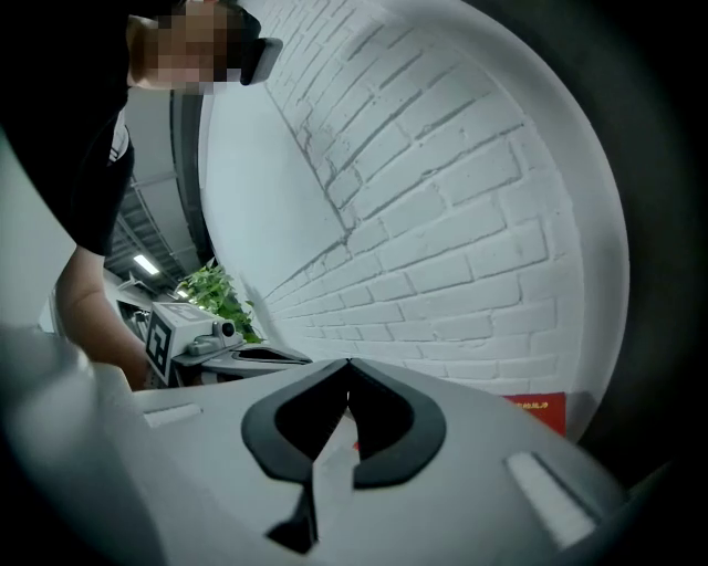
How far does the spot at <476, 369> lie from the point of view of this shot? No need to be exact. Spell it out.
Thirty centimetres.

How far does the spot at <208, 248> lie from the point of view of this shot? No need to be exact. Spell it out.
Two hundred sixty-three centimetres.

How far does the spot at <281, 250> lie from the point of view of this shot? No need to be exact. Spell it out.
Sixty-three centimetres.

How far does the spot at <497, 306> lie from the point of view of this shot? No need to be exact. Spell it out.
Twenty-three centimetres.

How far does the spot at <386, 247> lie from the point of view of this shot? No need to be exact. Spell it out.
Thirty-four centimetres.

